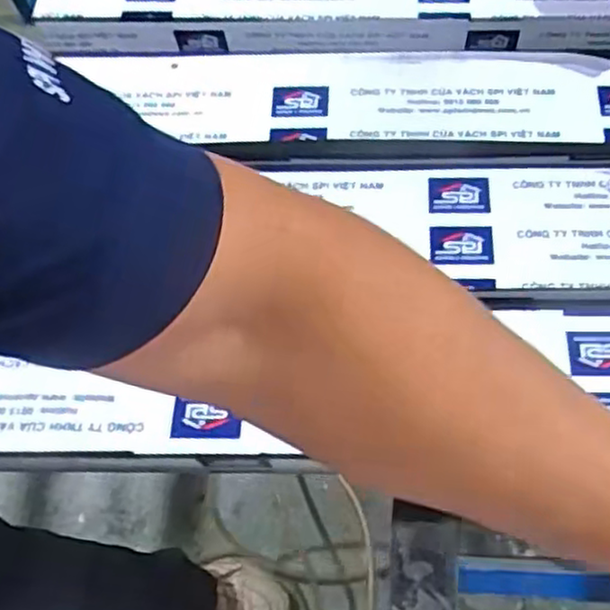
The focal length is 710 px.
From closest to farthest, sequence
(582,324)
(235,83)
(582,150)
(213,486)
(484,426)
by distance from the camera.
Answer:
1. (484,426)
2. (582,324)
3. (582,150)
4. (235,83)
5. (213,486)

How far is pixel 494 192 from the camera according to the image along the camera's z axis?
497 mm

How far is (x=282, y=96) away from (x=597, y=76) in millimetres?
246

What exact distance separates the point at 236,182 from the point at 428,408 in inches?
4.38

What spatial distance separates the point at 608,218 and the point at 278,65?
0.921ft

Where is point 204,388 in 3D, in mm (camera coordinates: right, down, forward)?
(-38, 31, 279)

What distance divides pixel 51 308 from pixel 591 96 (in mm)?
450

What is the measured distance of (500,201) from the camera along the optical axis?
19.43 inches

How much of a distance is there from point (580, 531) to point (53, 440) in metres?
0.316

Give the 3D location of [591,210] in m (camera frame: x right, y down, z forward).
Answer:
(0.202, -0.066, 0.483)

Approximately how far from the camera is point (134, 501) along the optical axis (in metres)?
1.370

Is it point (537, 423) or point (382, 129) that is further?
point (382, 129)

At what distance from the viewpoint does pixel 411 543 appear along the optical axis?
463mm

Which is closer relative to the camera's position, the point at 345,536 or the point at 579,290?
the point at 579,290

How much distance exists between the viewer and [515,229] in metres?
0.481

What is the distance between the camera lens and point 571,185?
49.3 cm

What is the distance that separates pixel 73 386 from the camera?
0.468 metres

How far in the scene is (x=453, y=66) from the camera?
1.790ft

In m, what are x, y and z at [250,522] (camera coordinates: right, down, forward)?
(-0.092, 0.379, 1.292)

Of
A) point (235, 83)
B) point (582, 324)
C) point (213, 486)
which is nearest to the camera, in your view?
point (582, 324)

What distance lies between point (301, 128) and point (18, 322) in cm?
36.4

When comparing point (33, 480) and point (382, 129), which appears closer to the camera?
point (382, 129)

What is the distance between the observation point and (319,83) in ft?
1.827
